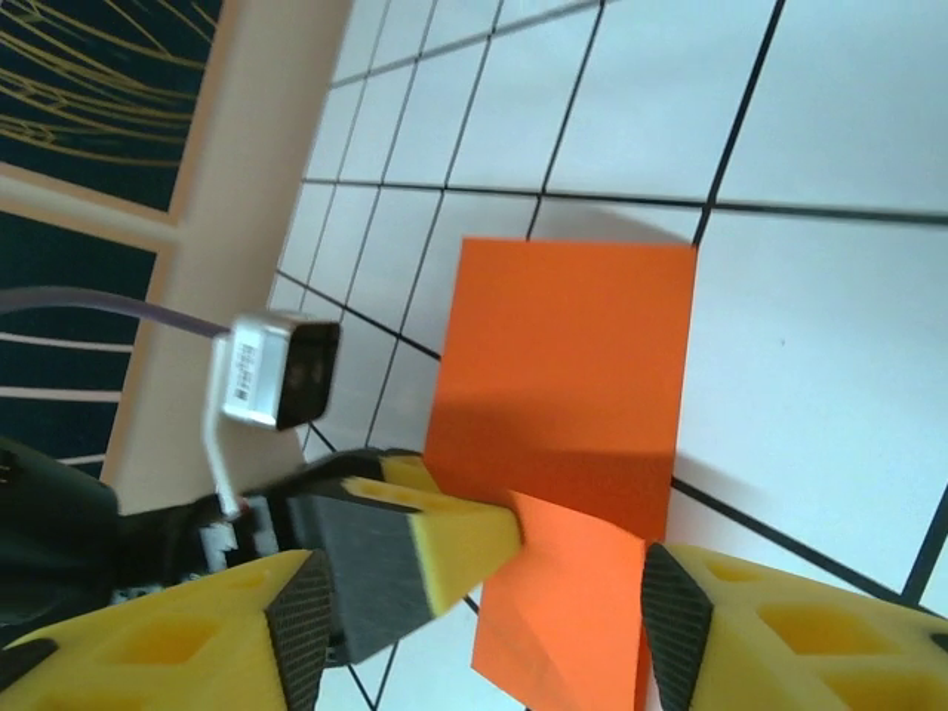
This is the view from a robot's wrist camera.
The along-axis distance from the fingertips to the orange paper sheet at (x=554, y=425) works out to 11.8 cm.
Horizontally, the orange paper sheet is offset from the gripper to the right.
